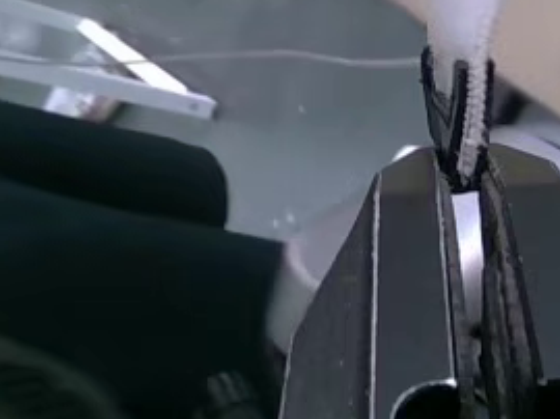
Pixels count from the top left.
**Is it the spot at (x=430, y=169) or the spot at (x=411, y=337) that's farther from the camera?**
the spot at (x=430, y=169)

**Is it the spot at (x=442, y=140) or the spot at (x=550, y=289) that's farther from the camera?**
the spot at (x=442, y=140)

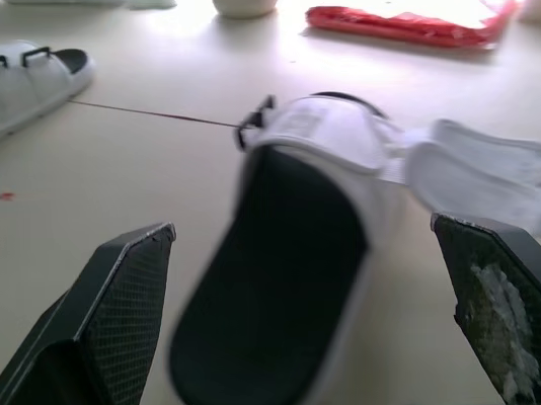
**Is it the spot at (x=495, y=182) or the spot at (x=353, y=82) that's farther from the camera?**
the spot at (x=353, y=82)

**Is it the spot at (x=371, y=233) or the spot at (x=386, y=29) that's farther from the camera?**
the spot at (x=386, y=29)

